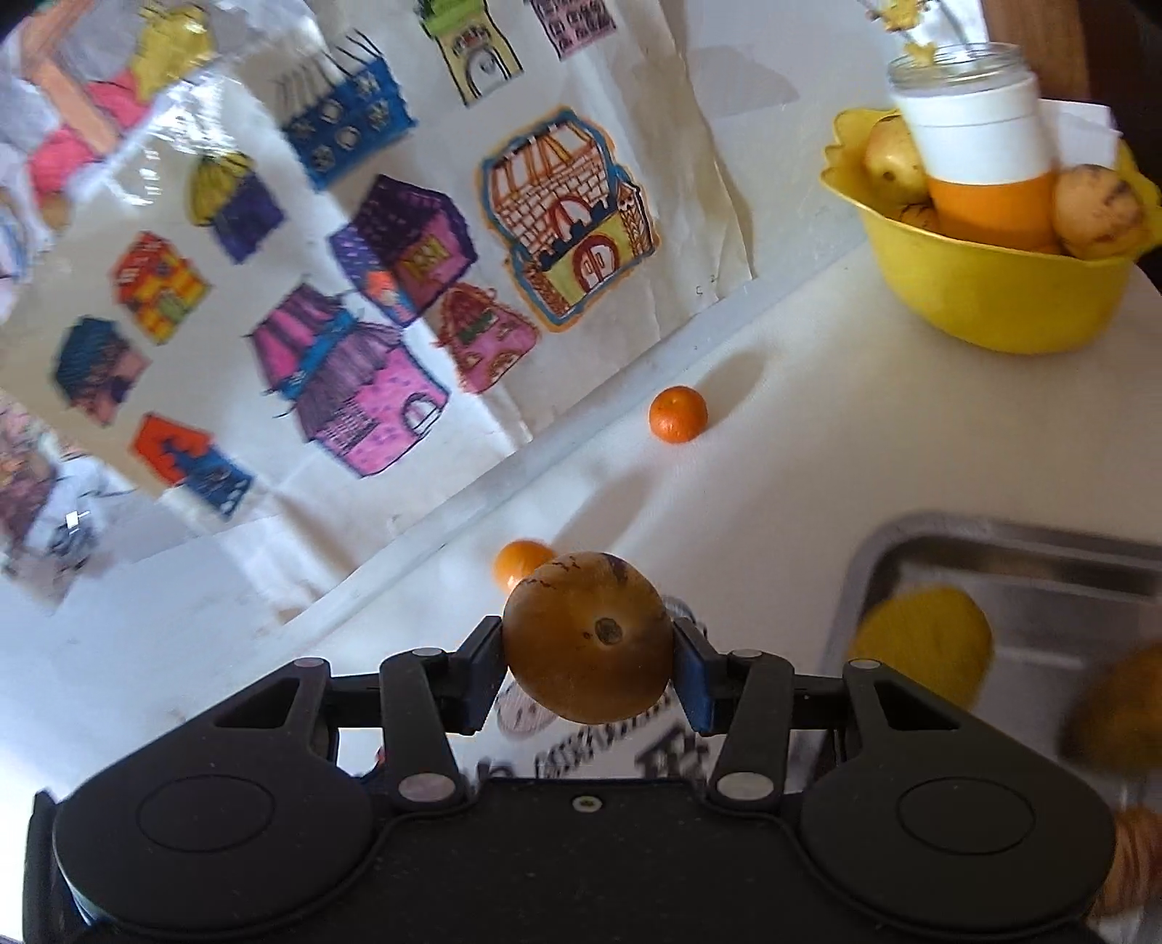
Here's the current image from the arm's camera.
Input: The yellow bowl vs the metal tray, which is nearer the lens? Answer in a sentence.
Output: Comparing how far the yellow bowl and the metal tray are from the camera, the nearer is the metal tray.
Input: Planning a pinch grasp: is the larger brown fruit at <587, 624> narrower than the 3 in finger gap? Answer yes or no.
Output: Yes.
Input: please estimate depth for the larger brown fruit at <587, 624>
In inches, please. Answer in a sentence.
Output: The distance between the camera and the larger brown fruit at <587, 624> comes out to 5.0 in.
